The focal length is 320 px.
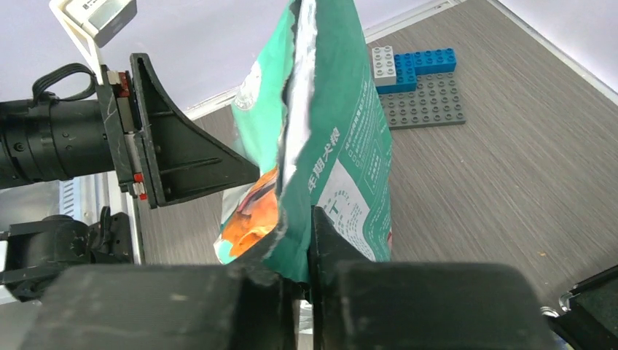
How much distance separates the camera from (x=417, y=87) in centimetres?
49.9

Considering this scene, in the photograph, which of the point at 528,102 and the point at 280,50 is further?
the point at 528,102

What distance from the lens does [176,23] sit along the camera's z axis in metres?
0.51

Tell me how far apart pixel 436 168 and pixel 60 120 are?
16.45 inches

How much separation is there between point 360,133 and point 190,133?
13.5 cm

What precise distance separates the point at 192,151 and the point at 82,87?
1.465 feet

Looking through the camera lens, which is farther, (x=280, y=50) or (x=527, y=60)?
(x=527, y=60)

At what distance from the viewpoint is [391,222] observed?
0.42 metres

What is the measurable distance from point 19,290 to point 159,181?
9.68 inches

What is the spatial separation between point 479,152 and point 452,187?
0.220 feet

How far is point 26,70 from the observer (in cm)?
47.8

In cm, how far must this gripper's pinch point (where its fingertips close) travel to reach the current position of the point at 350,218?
2.3

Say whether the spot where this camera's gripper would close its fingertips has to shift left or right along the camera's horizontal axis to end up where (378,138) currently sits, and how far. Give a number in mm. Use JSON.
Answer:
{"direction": "right", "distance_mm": 40}

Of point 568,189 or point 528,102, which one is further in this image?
point 528,102

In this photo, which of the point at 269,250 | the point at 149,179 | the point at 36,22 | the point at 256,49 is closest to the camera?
the point at 269,250

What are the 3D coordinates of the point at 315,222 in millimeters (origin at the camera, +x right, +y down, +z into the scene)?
(2, 17, 113)

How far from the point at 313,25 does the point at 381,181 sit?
4.25 inches

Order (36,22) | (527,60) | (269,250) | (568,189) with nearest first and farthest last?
(269,250)
(568,189)
(36,22)
(527,60)

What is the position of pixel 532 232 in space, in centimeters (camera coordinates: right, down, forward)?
(27.1, 7.0, 38.2)

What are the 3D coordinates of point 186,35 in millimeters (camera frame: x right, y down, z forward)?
(-210, -237, 527)

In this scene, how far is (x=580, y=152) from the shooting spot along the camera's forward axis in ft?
1.36

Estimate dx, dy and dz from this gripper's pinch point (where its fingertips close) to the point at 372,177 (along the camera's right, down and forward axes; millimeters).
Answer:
(35, -16, 16)

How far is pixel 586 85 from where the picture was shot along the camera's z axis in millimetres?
458

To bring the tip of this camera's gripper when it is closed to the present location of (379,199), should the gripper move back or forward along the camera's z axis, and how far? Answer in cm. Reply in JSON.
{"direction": "forward", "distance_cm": 3.0}

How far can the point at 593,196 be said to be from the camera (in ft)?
1.27

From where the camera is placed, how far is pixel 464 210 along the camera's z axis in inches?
16.12

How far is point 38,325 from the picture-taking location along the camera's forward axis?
30mm
